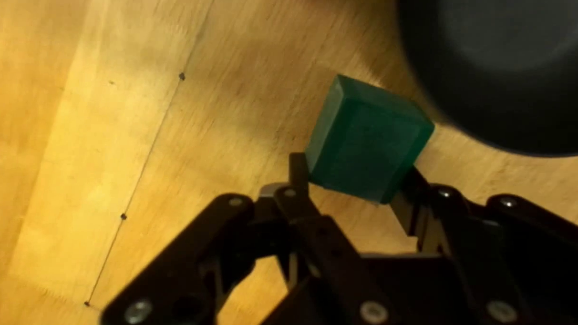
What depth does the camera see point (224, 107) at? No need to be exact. 28 cm.
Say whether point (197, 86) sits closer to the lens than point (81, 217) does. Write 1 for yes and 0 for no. 1
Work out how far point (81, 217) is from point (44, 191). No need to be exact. 4 cm.
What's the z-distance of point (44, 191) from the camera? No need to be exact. 32 cm.
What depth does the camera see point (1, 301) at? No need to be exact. 35 cm.
